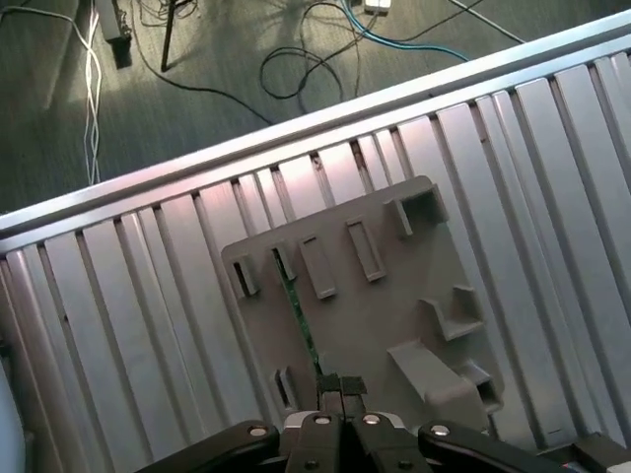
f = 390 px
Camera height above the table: 370 mm.
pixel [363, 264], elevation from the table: 16 mm.
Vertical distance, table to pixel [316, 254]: 17 mm.
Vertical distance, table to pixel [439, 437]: 263 mm.
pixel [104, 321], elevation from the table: 0 mm.
